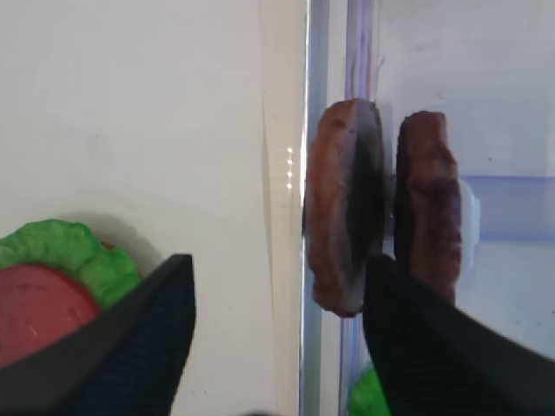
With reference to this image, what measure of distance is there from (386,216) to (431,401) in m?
0.162

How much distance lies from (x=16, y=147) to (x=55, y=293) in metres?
0.096

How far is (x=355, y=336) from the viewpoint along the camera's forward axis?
0.248 metres

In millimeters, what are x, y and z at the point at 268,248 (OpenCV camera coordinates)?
(-5, 24, 249)

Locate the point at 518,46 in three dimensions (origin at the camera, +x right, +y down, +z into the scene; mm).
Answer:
(121, -81, 214)

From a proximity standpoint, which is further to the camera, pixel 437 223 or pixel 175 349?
pixel 437 223

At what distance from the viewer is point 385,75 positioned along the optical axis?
22.7 cm

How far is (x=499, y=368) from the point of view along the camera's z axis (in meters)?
0.066

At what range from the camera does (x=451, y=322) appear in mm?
83

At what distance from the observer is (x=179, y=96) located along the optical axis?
9.69 inches

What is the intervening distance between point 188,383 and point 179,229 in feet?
0.316

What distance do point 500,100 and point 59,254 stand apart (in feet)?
0.835

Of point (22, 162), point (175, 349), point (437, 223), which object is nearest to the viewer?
point (175, 349)

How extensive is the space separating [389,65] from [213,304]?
169 mm

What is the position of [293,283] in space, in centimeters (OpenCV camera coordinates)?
(0.9, 4.4, 24.9)

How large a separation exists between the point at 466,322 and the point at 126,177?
220 millimetres

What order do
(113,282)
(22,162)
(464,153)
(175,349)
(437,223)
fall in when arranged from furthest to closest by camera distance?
(22,162), (113,282), (464,153), (437,223), (175,349)

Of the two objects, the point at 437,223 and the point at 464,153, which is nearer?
the point at 437,223

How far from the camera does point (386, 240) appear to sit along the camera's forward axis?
233 mm

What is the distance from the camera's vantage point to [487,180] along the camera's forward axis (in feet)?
0.736

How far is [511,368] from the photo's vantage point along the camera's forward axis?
0.066 meters

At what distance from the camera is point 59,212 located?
0.883 ft

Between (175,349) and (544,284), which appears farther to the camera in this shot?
(544,284)
